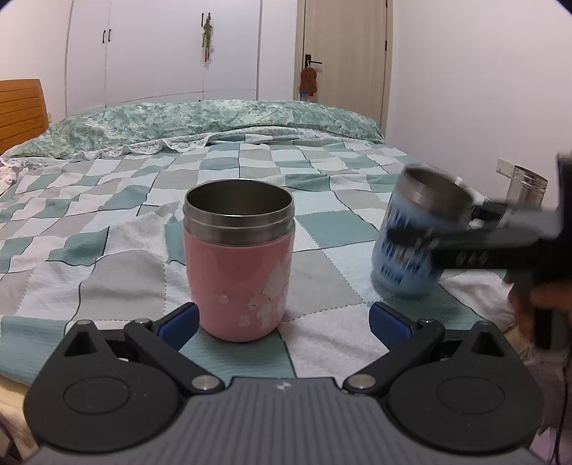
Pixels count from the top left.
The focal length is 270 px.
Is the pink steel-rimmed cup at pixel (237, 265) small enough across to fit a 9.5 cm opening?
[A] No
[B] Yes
B
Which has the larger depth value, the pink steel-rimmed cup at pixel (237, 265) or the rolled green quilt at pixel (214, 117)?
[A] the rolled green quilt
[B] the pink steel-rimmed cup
A
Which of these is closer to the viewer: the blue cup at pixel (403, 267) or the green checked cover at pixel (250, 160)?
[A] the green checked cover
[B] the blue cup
B
